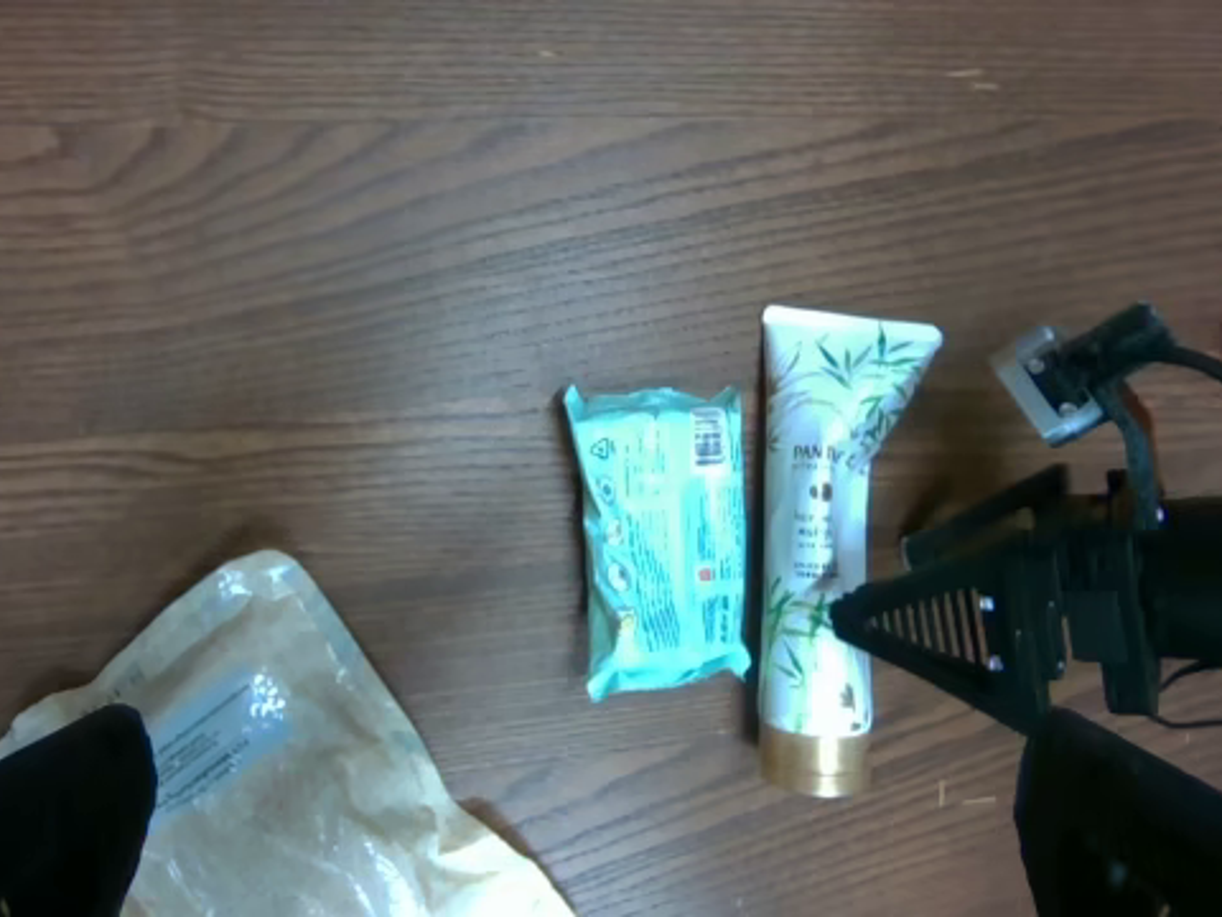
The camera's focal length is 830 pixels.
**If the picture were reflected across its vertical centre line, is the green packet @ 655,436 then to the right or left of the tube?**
right

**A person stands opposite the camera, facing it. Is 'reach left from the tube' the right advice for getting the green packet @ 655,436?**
no

